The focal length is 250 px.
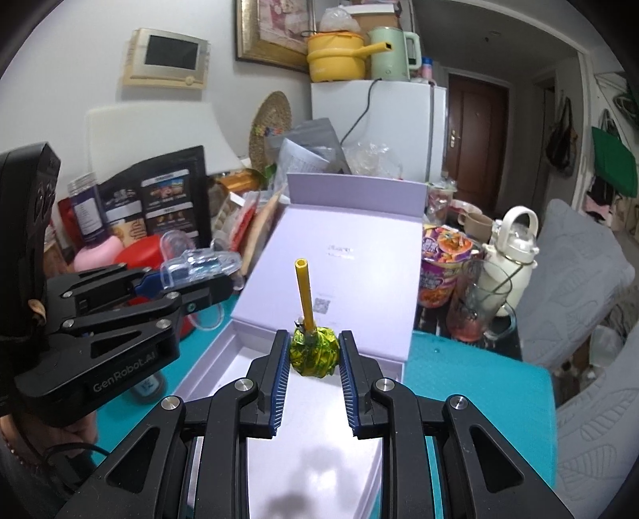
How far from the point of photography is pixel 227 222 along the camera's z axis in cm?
40.8

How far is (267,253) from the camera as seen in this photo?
0.355m

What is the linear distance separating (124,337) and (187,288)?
0.054 m

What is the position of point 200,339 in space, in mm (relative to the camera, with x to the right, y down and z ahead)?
(-175, 104, 343)

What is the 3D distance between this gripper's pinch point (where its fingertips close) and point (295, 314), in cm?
16.4

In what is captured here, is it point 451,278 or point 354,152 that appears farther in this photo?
point 354,152

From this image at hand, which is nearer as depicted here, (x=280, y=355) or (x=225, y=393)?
(x=225, y=393)

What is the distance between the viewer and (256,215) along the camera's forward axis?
0.404m

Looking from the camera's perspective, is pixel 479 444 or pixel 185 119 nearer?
pixel 479 444

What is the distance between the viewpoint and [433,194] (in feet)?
1.969

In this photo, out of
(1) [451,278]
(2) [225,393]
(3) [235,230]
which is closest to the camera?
(2) [225,393]

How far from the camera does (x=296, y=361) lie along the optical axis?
4.10 inches

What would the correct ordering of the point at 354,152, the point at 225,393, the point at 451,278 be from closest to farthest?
the point at 225,393, the point at 451,278, the point at 354,152

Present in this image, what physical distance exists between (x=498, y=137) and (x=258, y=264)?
12.364 ft

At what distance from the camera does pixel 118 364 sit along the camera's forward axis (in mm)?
67

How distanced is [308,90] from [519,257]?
103.8 cm

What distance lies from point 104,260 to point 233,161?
369mm

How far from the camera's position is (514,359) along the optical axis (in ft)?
0.842

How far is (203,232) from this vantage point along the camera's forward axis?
1.221 feet

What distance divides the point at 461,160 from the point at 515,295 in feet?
11.403

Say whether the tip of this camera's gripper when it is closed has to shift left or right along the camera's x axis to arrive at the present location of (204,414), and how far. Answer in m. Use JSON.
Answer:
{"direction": "left", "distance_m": 0.036}

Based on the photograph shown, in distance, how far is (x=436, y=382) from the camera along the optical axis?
262mm

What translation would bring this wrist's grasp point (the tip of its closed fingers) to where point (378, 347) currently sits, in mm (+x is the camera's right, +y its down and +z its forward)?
(69, 44, 123)

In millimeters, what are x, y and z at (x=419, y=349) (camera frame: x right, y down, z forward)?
(145, 106, 304)

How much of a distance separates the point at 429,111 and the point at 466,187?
3.048m

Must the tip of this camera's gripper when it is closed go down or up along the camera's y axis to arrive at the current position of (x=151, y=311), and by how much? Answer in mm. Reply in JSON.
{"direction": "up", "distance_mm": 17}

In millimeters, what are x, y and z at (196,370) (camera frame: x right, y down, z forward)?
(-136, 114, 246)
